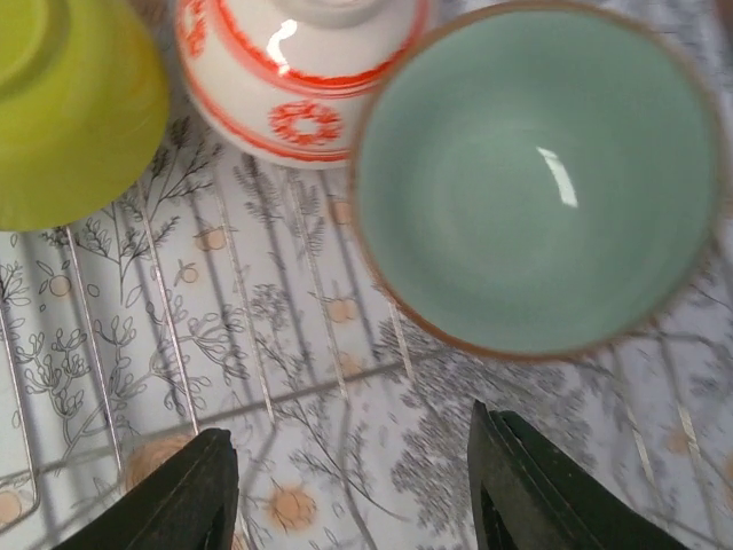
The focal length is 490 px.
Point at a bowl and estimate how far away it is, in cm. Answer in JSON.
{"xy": [540, 163], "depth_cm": 19.3}
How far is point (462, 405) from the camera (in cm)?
24.1
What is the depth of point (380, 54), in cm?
17.5
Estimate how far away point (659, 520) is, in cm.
25.4
